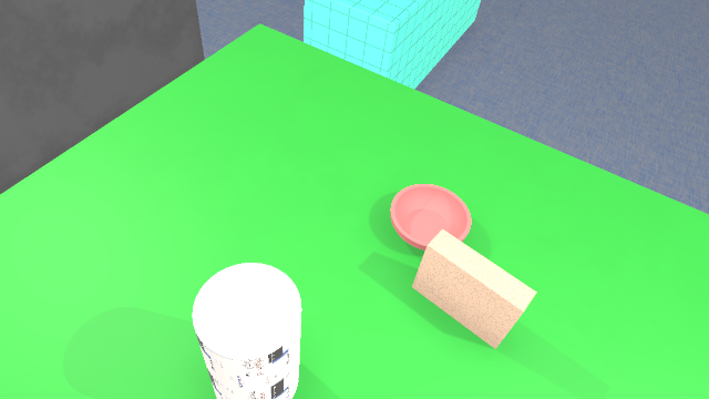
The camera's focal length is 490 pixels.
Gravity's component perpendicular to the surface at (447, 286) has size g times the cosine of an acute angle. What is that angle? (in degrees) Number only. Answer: 90
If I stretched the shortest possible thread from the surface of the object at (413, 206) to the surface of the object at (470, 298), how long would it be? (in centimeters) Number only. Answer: 1
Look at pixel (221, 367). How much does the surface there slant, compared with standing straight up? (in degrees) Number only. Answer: 0
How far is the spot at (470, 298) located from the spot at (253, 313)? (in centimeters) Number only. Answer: 20
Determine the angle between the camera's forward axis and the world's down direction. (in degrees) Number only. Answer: 41
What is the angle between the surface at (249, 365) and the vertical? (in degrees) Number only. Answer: 0
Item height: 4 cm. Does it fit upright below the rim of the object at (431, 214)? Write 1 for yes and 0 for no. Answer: 0
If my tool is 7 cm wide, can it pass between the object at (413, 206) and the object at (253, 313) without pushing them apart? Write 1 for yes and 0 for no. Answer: 1
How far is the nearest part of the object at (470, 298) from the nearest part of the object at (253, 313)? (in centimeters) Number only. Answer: 13
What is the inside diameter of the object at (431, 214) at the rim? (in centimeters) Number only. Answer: 7
